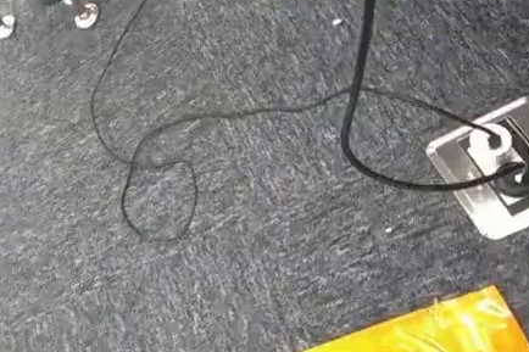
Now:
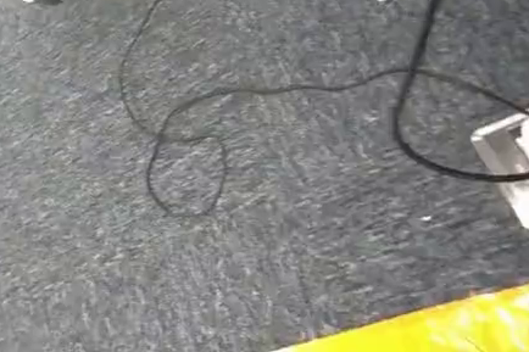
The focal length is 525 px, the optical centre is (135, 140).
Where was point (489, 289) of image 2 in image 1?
[451, 295]
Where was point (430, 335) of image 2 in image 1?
[400, 344]
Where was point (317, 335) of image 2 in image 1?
[293, 351]
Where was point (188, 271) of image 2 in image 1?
[165, 295]
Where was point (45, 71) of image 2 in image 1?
[19, 104]
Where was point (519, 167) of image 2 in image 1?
[470, 175]
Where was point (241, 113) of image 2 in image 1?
[210, 138]
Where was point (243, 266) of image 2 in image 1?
[218, 287]
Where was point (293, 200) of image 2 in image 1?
[263, 219]
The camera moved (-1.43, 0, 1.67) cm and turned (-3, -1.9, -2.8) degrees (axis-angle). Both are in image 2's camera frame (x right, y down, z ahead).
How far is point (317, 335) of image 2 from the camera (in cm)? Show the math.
In image 1: (293, 351)
Lens distortion: small
Without the rotation = (293, 351) rotated by (3, 1.9, 2.8) degrees = (299, 329)
Parallax in x = 299 − 317 = -18 px
Pixels from centre = 299 − 135 = 164 px
Depth = (focal length × move right − pixels from centre × move ahead) / parallax = (525 × (-1.43) − 164 × 1.67) / (-18) = (-750.75 − 273.88) / (-18) = -1024.63 / (-18) = 56.9 cm
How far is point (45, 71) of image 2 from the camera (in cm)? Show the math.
In image 1: (19, 104)
Lens distortion: small
Without the rotation = (19, 104) rotated by (3, 1.9, 2.8) degrees = (39, 71)
Parallax in x = 39 − 45 = -6 px, too small to triangulate
Depth ≈ 91.6 cm
